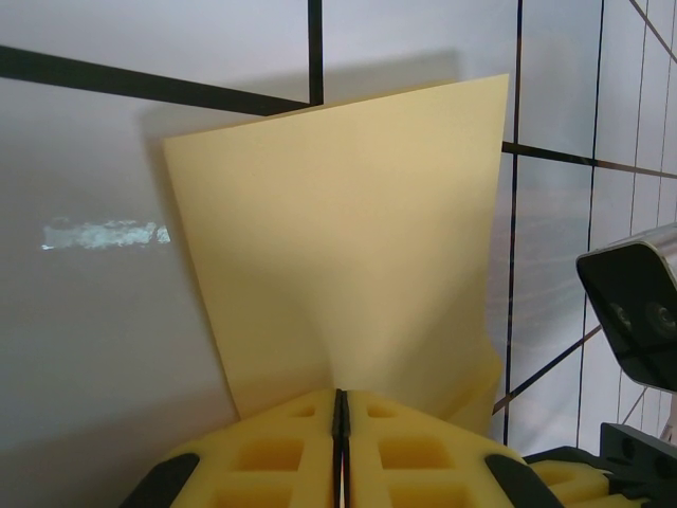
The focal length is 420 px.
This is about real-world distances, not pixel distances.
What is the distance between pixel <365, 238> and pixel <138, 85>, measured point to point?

About 0.06 meters, straight-line.

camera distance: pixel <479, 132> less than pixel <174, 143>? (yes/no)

no

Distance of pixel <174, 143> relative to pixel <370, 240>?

My estimate is 0.05 meters.

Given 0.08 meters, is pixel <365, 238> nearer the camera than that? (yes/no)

no

